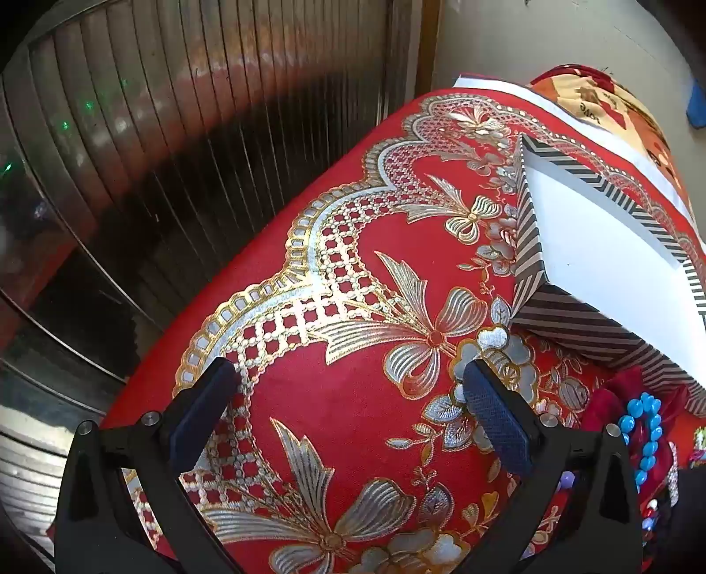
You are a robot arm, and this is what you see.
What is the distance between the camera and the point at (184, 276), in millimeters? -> Roughly 252mm from the viewpoint.
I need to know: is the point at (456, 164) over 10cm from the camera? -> Yes
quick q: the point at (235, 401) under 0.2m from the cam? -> Yes
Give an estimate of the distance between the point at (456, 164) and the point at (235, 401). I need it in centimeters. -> About 25.0cm.
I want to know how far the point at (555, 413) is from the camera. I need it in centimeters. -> Its depth is about 9.8cm.
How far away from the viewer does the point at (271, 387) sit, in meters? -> Roughly 0.110m.
